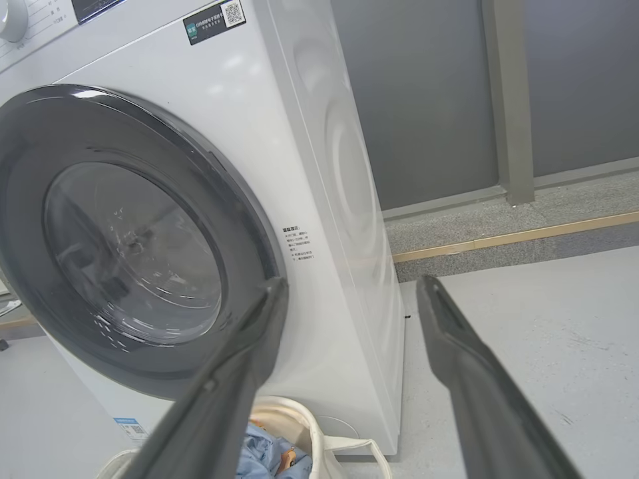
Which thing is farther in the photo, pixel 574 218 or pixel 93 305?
pixel 574 218

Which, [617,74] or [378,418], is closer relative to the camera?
[378,418]

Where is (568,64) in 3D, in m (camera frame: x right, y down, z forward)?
(0.939, -0.671, 1.168)

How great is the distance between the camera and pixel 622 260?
3.090ft

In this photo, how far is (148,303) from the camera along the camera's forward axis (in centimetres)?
63.2

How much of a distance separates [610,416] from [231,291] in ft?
2.423

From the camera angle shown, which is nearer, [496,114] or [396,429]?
[396,429]

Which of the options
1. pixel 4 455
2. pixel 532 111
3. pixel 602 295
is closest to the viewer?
pixel 602 295

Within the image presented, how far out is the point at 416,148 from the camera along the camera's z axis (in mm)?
1378

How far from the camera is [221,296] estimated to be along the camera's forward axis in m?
0.510

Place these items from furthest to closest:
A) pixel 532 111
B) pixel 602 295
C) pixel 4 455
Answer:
pixel 532 111, pixel 4 455, pixel 602 295

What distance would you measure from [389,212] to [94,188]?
1.172 m

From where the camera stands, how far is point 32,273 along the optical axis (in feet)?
1.967

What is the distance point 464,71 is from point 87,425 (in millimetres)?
1783

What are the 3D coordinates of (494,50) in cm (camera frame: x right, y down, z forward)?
(62.3, -67.7, 113.9)

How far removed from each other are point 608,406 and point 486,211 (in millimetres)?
891

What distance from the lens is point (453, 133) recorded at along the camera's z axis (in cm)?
132.5

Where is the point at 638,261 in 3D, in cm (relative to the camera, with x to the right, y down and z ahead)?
(101.3, 6.4, 91.5)

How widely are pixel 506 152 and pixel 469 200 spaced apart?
254 mm

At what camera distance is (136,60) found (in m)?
0.411

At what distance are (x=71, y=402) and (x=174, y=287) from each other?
0.998m

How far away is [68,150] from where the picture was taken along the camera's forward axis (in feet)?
1.553

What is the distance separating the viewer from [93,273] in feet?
2.057
